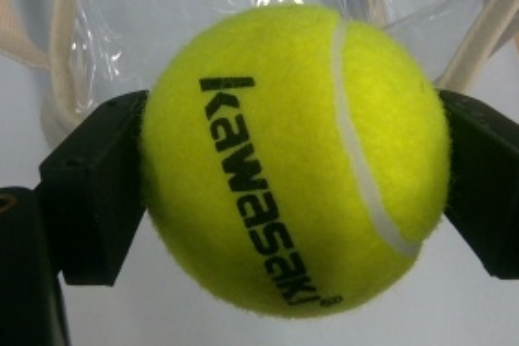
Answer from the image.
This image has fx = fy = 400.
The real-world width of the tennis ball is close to 6 centimeters.
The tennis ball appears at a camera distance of 7 centimeters.
